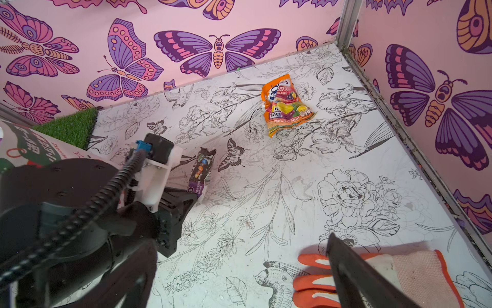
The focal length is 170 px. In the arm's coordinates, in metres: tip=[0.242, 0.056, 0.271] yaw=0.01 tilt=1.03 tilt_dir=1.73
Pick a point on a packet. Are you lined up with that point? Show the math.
Packet: pixel (286, 111)
Going straight down, the gripper lands at: (277, 260)
Gap right in the image ≈ 0.053 m
Gap up in the image ≈ 0.284 m
Image right, in the arm's axes = (cos(yaw), sin(yaw)) = (cos(0.01), sin(0.01)) = (1.000, 0.010)
Image up, in the arm's axes = (-sin(yaw), cos(yaw)) = (-0.010, 1.000)
Move = gap right * image right + gap up * image up = 0.053 * (1.000, 0.010) + 0.284 * (-0.010, 1.000) = (0.050, 0.285) m
Target = tip + move = (0.242, 0.056) + (0.050, 0.285) = (0.292, 0.341) m
Distance to move = sqrt(0.050^2 + 0.285^2) = 0.289 m
Lined up (within 0.02 m)? 0.289 >= 0.02, so no
